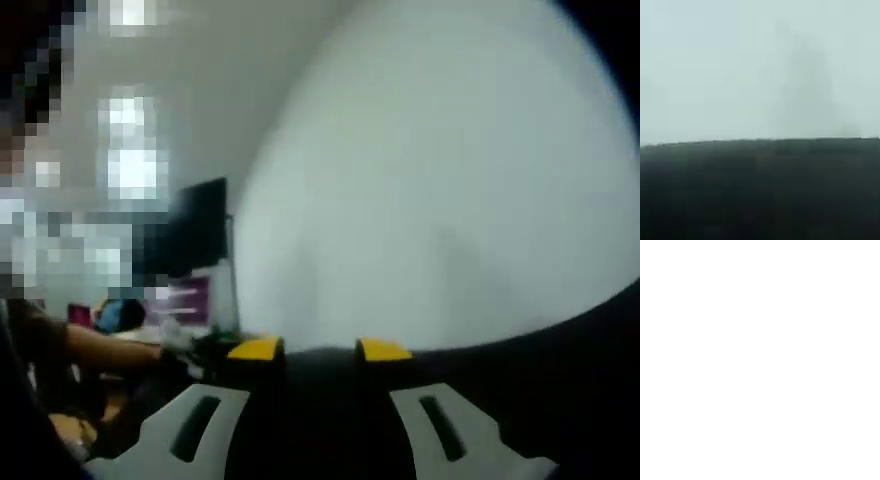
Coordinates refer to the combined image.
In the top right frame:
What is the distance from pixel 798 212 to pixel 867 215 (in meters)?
0.087

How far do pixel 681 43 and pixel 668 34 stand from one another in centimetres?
3.7

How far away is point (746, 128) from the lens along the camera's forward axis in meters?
0.573

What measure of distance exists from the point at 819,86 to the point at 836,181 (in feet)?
1.123

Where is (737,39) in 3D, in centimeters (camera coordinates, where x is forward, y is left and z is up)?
(51.8, 4.9, 19.0)

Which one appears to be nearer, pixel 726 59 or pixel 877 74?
pixel 726 59

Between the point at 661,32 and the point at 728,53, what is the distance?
6.37 inches

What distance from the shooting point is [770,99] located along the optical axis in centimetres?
57.6

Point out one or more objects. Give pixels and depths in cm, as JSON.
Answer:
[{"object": "pale wall", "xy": [739, 31], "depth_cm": 51.6}, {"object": "black mat", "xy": [718, 206], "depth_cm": 22.5}]

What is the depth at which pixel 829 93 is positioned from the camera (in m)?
0.626

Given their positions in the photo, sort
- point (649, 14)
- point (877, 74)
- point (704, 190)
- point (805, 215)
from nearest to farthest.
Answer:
point (805, 215), point (704, 190), point (649, 14), point (877, 74)

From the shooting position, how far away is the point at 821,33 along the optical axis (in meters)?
0.580

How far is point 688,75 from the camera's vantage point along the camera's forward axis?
0.501 m

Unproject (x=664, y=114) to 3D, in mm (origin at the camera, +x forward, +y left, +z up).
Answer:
(502, 217, 21)

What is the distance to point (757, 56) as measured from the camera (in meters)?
0.542

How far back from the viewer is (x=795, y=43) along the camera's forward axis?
56.4cm

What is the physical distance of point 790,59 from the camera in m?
0.569

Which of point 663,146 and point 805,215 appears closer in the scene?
point 805,215
